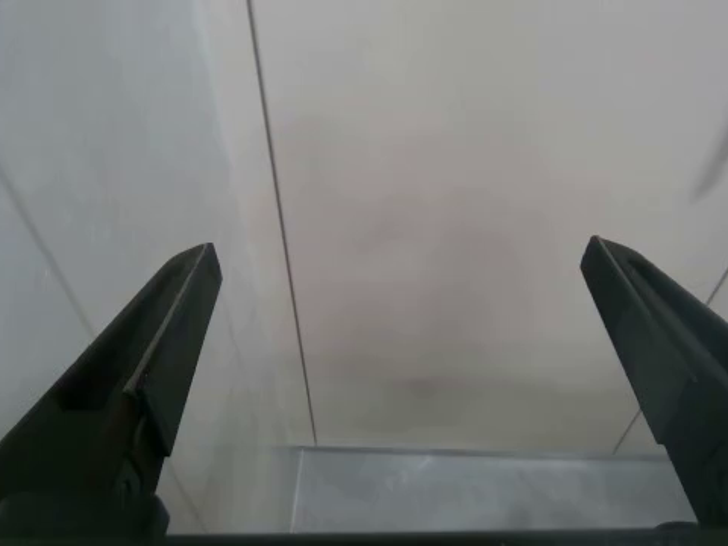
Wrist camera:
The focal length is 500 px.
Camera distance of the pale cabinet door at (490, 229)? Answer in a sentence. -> The estimated depth of the pale cabinet door at (490, 229) from the camera is 54.3 centimeters.
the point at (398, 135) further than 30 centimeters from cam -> Yes.
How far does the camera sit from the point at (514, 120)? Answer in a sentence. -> The point at (514, 120) appears at a camera distance of 46.2 centimeters.
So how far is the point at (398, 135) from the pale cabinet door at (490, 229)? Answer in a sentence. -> Taking depth into account, the point at (398, 135) and the pale cabinet door at (490, 229) are 15.2 centimeters apart.
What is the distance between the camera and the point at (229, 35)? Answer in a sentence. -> The camera is separated from the point at (229, 35) by 41.6 centimeters.
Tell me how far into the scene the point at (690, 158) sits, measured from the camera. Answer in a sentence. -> The range from the camera to the point at (690, 158) is 48.3 centimeters.
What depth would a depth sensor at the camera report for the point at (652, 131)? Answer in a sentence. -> From the look of it, the point at (652, 131) is 46.8 centimeters from the camera.
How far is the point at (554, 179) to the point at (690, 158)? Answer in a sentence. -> The distance of the point at (554, 179) from the point at (690, 158) is about 13.2 centimeters.
